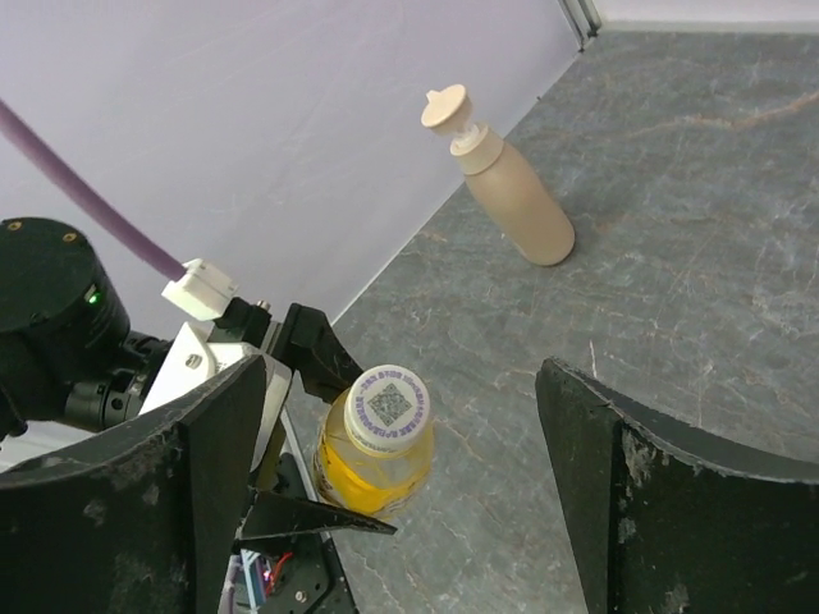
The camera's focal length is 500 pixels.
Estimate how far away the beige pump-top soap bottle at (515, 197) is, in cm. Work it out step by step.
Real span: about 21.5 cm
Edge pixels: (431, 90), (563, 258)
Span in pixels = sqrt((563 - 431)^2 + (258 - 90)^2) = 214 px
Depth = focal length * real span / span in pixels = 500 * 21.5 / 214 = 50.2 cm
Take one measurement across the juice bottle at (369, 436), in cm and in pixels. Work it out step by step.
Real span: about 5.0 cm
Edge pixels: (324, 422), (432, 456)
Span in pixels = sqrt((432 - 324)^2 + (456 - 422)^2) = 113 px
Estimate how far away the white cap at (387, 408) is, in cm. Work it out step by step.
Real span: about 3.1 cm
Edge pixels: (387, 365), (387, 454)
Span in pixels = 454 - 365 = 89 px
Depth = focal length * real span / span in pixels = 500 * 3.1 / 89 = 17.4 cm
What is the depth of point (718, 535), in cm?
6.4
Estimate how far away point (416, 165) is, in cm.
76.9
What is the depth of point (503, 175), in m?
0.46
